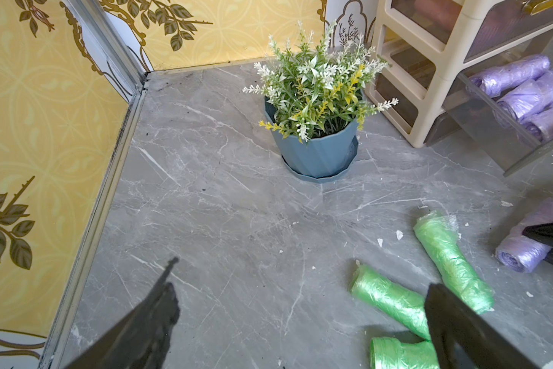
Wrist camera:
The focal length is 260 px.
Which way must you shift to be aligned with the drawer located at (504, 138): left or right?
Right
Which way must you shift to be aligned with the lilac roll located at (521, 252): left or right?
Right
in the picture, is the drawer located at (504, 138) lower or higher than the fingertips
Higher
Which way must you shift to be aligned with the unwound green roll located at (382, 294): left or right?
Right
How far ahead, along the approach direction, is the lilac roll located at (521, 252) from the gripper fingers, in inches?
6.0 in
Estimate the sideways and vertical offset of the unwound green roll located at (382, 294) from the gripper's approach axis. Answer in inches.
Right 3.9 in; down 7.1 in
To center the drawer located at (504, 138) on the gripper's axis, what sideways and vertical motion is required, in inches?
Right 9.4 in; down 1.2 in
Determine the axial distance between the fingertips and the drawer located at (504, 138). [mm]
205 mm
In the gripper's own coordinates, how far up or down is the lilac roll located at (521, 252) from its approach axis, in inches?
Down 5.6 in
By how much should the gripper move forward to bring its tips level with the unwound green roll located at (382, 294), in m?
0.130 m
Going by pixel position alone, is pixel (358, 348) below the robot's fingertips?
Yes
